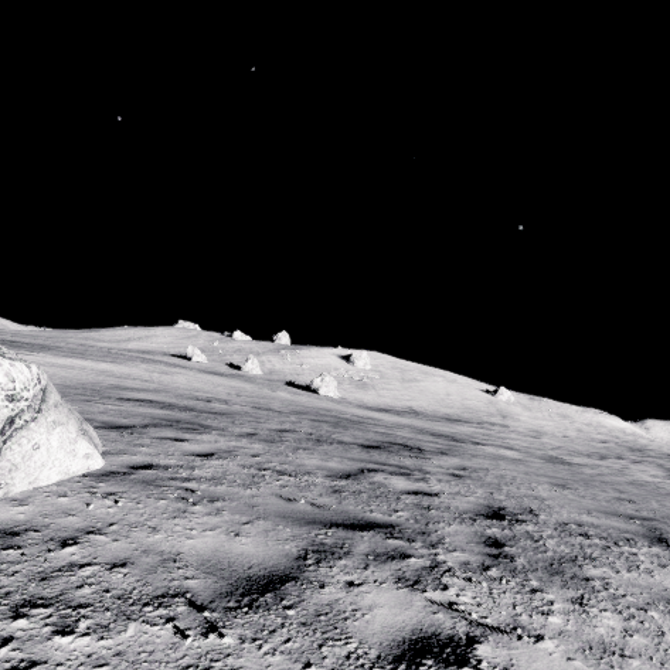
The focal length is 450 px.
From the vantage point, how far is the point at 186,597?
283cm

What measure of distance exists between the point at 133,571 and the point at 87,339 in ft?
262

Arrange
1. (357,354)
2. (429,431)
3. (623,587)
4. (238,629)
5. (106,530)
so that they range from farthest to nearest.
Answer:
(357,354)
(429,431)
(623,587)
(106,530)
(238,629)

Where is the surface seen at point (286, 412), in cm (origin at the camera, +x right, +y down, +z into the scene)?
(-173, 274, 1550)

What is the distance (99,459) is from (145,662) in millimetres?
2218

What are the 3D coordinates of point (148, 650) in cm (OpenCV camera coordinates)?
(-98, 166, 230)

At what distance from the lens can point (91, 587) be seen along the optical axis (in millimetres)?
2761

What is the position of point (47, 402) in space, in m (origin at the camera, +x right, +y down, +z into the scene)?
(-2.47, 0.60, 3.65)

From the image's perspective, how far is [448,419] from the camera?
45.2m

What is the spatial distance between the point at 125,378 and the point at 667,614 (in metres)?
17.9

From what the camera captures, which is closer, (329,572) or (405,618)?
(405,618)

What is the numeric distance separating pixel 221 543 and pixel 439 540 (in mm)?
2174

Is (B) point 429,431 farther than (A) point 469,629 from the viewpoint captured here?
Yes

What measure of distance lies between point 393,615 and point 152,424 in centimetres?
682

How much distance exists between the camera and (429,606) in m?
3.21

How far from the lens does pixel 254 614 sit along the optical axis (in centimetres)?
278

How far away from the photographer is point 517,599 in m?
3.52

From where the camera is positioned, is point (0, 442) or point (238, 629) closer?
point (238, 629)

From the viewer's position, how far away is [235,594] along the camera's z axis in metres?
2.96

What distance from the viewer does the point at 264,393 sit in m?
25.6

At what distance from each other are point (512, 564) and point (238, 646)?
275 centimetres

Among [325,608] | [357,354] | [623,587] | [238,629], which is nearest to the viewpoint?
[238,629]

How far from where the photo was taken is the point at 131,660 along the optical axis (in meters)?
2.21
